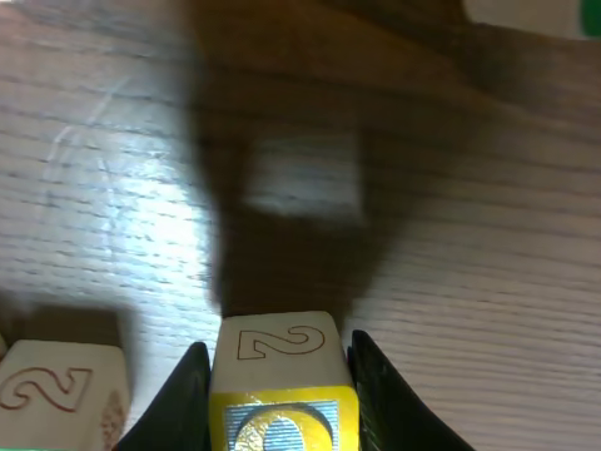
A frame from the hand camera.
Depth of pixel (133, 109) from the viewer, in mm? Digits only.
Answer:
77
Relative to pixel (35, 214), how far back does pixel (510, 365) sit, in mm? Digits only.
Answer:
37
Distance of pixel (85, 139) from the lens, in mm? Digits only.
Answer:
79
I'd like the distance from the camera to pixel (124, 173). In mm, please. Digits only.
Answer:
83
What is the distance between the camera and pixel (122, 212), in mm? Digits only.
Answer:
88
